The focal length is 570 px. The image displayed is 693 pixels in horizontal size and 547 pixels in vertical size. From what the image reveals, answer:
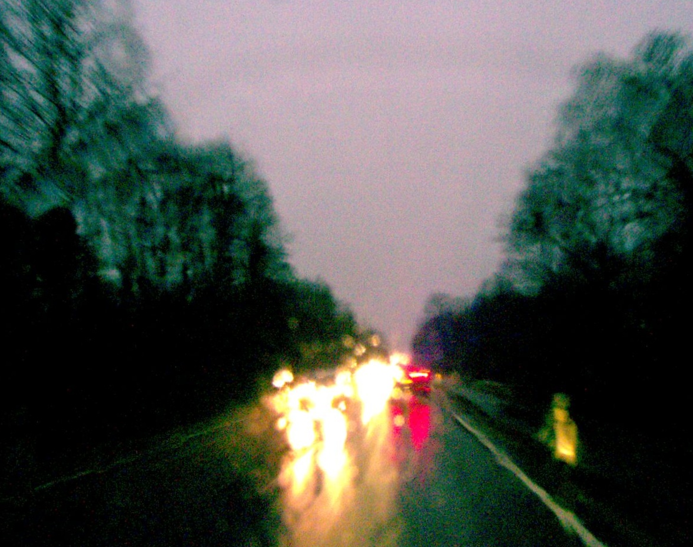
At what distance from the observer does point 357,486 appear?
6.85 m

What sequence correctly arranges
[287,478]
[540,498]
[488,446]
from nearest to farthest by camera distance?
[540,498] < [287,478] < [488,446]

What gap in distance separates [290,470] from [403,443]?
607 inches

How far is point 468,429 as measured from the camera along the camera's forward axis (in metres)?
13.5

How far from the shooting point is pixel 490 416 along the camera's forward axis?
698 inches

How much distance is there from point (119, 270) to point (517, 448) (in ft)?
105

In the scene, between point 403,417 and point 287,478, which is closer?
point 287,478

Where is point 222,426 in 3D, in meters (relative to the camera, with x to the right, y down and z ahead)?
(-3.47, 4.23, 15.89)

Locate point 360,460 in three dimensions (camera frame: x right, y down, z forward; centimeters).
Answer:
(20, 293, 877)

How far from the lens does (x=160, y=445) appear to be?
1210 cm

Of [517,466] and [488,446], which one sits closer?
[517,466]

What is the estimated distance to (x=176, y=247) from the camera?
33.9 metres

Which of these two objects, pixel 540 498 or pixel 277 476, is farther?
pixel 277 476

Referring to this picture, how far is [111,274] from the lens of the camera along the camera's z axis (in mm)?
29978

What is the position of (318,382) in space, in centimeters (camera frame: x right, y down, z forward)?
(-113, 430, 2276)

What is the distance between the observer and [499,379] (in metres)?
56.2

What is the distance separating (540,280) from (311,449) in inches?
1000

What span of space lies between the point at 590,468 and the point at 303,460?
4.59 metres

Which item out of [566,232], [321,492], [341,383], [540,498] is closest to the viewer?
[540,498]

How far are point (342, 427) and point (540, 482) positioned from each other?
1641cm

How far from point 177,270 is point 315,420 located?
50.1 feet

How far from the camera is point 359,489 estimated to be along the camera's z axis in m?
6.76

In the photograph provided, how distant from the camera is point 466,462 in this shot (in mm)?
8549
